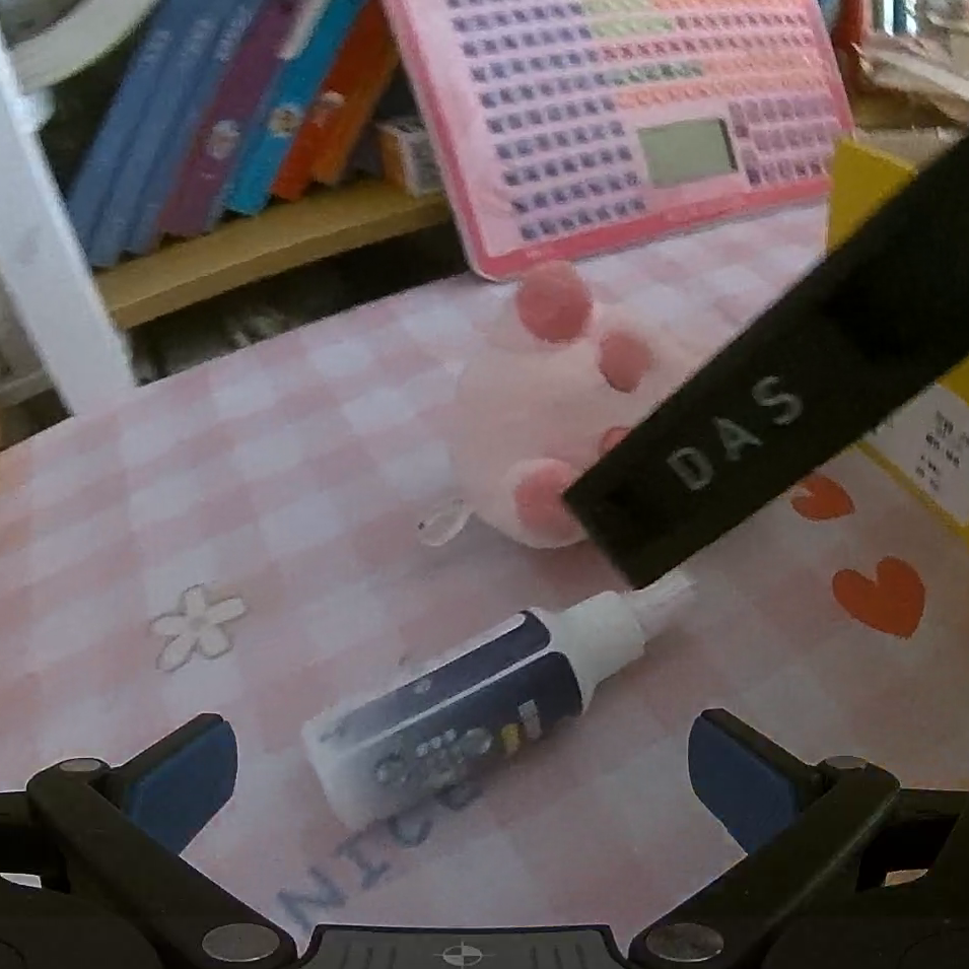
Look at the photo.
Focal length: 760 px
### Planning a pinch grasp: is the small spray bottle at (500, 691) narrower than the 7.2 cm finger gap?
yes

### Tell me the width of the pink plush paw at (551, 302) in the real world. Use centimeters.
2.3 cm

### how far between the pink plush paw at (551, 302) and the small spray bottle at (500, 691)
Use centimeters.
11.2 cm

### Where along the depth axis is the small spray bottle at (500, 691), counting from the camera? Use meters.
0.188 m

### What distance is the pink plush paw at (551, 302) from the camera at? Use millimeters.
215 mm

